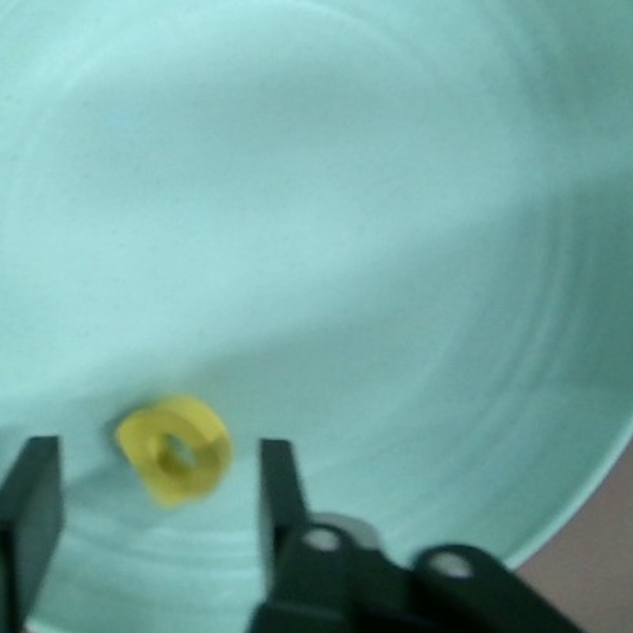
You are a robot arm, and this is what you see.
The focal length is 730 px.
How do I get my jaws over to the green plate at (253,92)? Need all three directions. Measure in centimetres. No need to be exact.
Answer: right by 2 cm / up by 9 cm / forward by 2 cm
